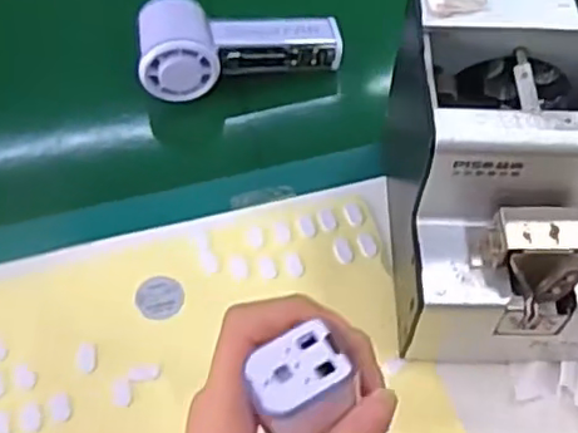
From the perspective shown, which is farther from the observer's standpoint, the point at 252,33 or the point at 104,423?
the point at 252,33

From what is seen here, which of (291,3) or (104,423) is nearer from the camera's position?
(104,423)

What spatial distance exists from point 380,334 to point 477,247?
0.309ft

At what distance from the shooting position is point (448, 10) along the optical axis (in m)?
0.408

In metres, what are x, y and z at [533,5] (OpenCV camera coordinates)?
(0.139, -0.119, 0.413)

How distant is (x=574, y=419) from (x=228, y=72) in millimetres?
346

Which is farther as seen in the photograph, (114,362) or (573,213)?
(114,362)

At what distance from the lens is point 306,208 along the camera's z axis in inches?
19.93

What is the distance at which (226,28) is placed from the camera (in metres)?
0.563

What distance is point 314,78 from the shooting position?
23.40 inches

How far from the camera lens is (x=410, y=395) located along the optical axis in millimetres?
443

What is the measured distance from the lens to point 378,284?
0.479m

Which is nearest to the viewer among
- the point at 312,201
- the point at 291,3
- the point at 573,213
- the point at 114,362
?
the point at 573,213

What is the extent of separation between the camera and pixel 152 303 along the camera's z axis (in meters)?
0.466

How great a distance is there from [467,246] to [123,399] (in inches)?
8.53

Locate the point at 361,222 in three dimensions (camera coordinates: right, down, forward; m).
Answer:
(0.050, 0.004, 0.502)

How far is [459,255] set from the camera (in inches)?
15.83

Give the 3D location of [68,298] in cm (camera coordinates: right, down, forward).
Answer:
(-13.7, 5.1, 46.3)

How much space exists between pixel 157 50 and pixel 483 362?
0.312 m

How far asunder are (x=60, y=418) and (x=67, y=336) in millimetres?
50

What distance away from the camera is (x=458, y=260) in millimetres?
401

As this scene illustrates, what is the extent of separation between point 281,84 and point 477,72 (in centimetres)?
17.8

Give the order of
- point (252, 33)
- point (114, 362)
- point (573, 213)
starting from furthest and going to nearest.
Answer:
point (252, 33)
point (114, 362)
point (573, 213)
